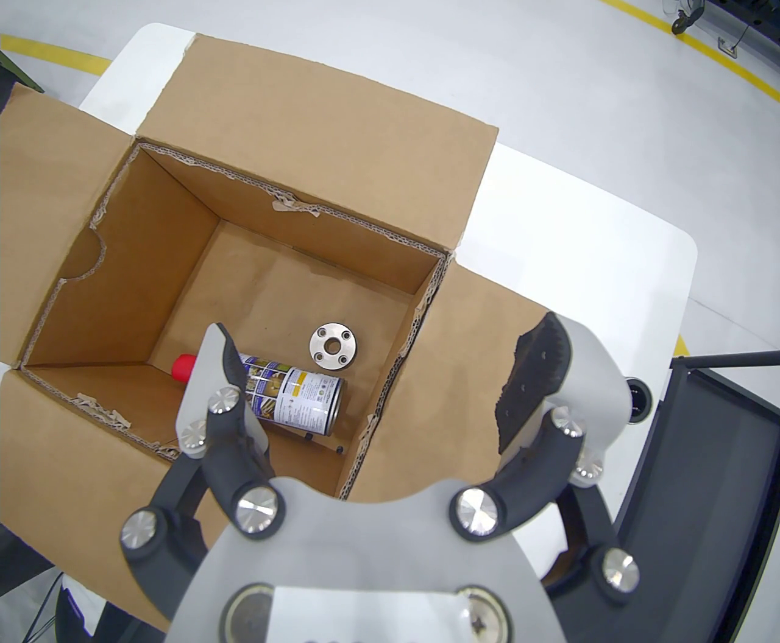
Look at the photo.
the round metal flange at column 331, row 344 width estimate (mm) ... 57
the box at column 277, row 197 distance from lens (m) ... 0.25
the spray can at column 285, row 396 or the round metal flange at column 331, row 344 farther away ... round metal flange
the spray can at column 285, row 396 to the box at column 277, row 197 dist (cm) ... 20
